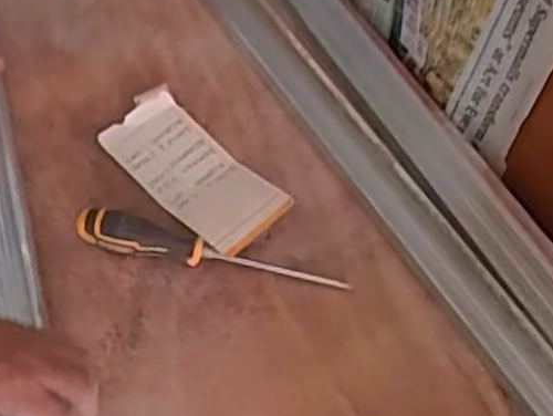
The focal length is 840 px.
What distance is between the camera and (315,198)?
749 millimetres

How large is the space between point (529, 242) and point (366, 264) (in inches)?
6.03

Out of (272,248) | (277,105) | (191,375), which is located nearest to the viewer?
(191,375)

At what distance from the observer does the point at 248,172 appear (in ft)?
2.493

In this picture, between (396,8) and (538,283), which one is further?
(396,8)

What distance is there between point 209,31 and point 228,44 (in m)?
0.023

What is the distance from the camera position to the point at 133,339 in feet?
2.219

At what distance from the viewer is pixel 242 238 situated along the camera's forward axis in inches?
27.85

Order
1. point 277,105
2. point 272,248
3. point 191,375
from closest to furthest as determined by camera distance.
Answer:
point 191,375
point 272,248
point 277,105

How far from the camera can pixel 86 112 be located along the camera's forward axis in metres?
0.780

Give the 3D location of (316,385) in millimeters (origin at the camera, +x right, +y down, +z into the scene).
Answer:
(32, 142, 669)

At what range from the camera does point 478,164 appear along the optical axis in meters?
0.795

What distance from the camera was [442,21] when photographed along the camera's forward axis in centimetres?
76.3

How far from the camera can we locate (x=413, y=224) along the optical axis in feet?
2.434

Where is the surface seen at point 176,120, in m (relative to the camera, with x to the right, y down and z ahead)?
(-0.093, -0.082, 0.782)

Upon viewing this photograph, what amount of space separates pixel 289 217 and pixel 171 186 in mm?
113

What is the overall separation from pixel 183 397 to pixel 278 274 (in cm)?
13.0

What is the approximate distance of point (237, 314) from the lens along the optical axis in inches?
27.15

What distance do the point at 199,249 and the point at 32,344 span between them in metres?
0.167

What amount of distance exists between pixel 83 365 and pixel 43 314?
0.231ft

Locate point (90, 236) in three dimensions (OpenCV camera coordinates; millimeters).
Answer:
(-157, 24, 707)

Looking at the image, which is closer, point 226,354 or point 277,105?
point 226,354
